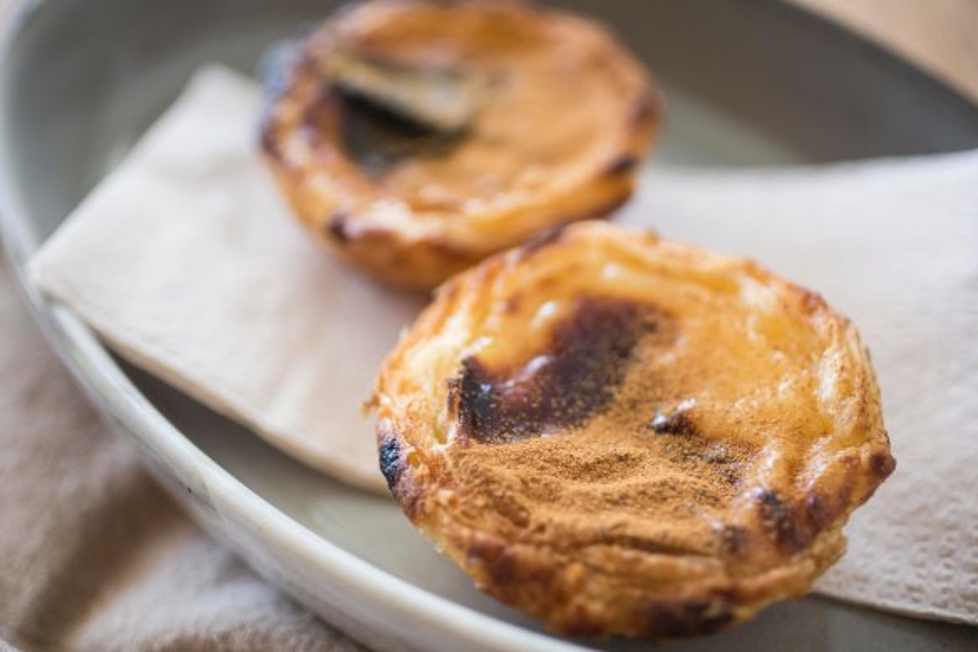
Can you tell me whether the surface at x=293, y=69 or the layered puff pastry at pixel x=630, y=433 is closer to the camera? the layered puff pastry at pixel x=630, y=433
Checking: how far is the surface at x=273, y=123 from my camera right now? Use centimetres. 30.5 centimetres
What's the camera's distance to the surface at x=312, y=103? Use centimetres. 31.0 centimetres
What's the distance to the surface at x=484, y=356 from the camera position? Use centimetres. 25.3 centimetres
